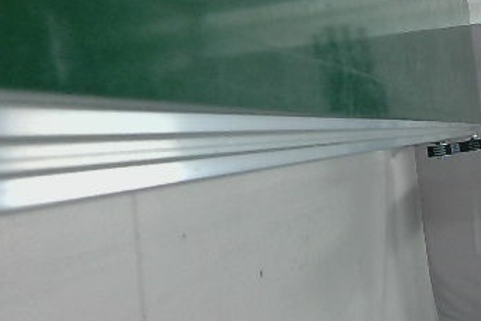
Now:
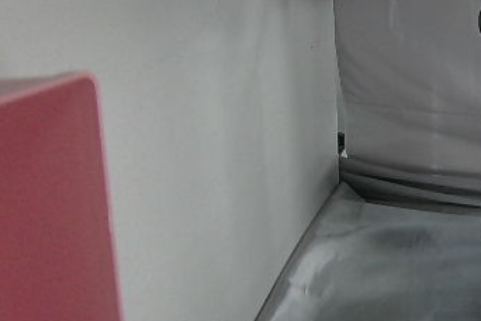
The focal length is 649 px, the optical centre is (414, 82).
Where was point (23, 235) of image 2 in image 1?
out of view
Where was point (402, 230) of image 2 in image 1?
out of view
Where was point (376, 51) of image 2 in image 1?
[466, 273]
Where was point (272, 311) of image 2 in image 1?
out of view
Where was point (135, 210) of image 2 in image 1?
out of view
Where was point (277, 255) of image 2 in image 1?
out of view
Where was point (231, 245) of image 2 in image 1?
out of view
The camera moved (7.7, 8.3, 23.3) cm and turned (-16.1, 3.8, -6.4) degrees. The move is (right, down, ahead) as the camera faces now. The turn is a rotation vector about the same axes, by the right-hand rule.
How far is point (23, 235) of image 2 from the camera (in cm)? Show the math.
Match in image 1: out of view, so can't triangulate
Estimated depth ≈ 41.7 cm
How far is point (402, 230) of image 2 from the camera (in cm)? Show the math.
Match in image 1: out of view, so can't triangulate
Estimated depth ≈ 135.3 cm
